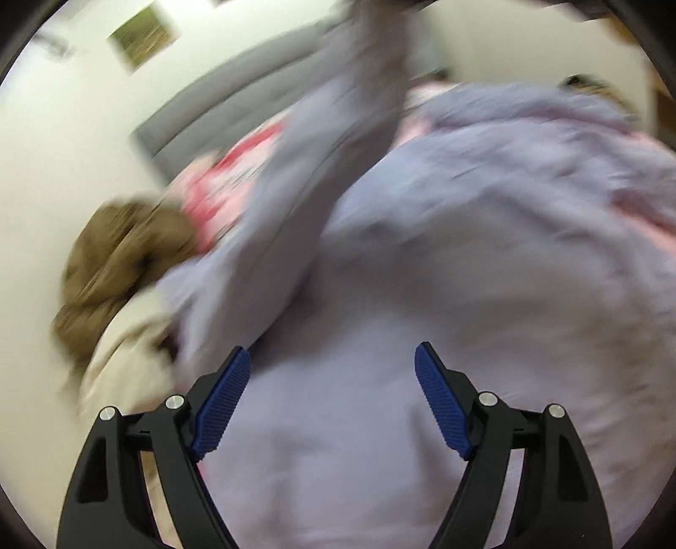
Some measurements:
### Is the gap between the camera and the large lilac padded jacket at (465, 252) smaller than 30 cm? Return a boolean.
True

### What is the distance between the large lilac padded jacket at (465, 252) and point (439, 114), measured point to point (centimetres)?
42.7 cm.

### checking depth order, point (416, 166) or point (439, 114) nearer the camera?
Point (416, 166).

